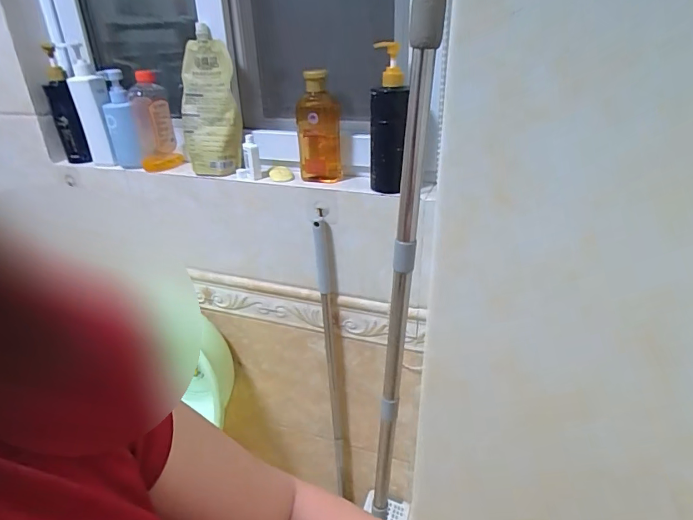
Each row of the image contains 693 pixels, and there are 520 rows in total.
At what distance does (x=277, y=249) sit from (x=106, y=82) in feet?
1.294

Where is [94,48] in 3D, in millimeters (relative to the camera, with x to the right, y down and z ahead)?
(-470, -395, 819)

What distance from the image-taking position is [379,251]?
29.35 inches

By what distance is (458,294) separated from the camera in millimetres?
547

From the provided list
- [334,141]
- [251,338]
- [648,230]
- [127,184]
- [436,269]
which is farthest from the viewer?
[251,338]

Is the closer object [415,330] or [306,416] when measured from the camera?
[415,330]

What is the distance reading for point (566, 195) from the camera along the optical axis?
1.466 ft

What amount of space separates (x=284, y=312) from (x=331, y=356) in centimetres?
13.1

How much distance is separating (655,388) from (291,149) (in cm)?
61.6

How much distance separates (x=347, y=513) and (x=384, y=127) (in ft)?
1.666

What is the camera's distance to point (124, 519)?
0.645ft

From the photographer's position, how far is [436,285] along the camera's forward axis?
55.8cm

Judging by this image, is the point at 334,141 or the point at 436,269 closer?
the point at 436,269

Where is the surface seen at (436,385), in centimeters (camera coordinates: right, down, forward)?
(12.3, 17.2, 60.2)

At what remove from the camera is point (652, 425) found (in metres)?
0.515

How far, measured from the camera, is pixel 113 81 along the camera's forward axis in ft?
2.373

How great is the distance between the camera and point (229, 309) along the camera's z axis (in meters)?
0.896

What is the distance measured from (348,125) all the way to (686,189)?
53.0cm

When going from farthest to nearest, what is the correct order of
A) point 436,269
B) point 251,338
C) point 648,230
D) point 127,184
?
point 251,338
point 127,184
point 436,269
point 648,230

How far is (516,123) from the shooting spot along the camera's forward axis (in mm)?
432

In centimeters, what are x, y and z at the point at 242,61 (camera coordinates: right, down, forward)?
(-17.2, -32.9, 72.8)

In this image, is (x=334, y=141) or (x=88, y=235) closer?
(x=334, y=141)
